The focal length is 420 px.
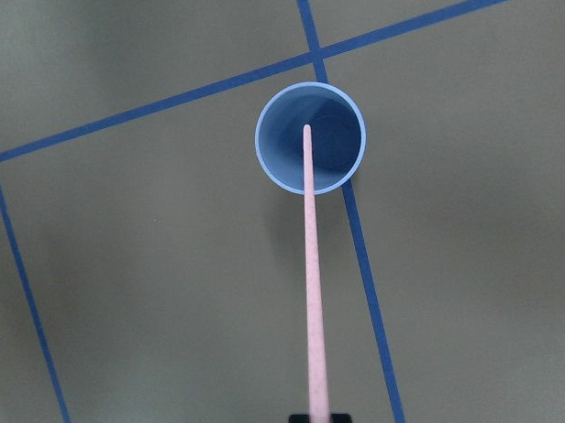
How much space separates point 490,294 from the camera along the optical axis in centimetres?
38.2

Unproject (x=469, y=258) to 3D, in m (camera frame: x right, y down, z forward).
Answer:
(0.168, 0.043, 0.382)

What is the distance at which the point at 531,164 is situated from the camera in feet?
1.18

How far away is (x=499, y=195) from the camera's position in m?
0.37

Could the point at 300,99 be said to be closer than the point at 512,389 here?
Yes

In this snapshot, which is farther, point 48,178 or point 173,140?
point 48,178

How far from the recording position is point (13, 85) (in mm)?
473

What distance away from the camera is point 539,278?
1.214 ft

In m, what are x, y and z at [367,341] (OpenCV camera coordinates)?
(0.083, 0.127, 0.417)

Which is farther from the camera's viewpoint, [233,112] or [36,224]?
[36,224]

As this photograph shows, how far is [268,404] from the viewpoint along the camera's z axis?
45.4 cm

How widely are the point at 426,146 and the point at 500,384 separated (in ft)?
0.75

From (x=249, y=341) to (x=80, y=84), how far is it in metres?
0.33

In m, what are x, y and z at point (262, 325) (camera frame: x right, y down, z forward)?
(-0.020, 0.119, 0.442)

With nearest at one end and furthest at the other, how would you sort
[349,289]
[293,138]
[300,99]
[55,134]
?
[300,99] < [293,138] < [349,289] < [55,134]

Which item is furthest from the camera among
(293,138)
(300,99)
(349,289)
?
(349,289)

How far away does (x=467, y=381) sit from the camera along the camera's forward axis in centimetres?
39.8

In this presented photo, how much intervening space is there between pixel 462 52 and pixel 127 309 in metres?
0.43

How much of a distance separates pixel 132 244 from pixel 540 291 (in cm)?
40.4

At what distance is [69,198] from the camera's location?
0.48m

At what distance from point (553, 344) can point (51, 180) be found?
1.751 feet

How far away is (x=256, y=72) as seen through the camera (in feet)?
1.33

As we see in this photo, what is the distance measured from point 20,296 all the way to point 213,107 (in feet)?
1.10
